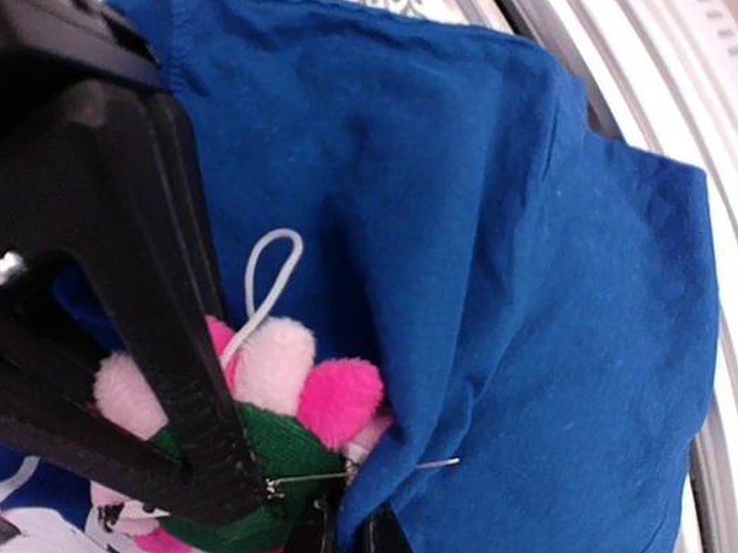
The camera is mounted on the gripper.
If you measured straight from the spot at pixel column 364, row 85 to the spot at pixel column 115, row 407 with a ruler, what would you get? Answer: approx 109mm
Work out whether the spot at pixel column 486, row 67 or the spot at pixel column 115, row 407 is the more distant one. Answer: The spot at pixel column 486, row 67 is more distant.
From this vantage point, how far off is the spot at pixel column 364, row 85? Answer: 135mm.
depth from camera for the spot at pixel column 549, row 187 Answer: Roughly 140mm.
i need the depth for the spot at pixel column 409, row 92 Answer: That's 129mm.
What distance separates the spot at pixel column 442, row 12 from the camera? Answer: The spot at pixel column 442, row 12 sits about 166mm away.
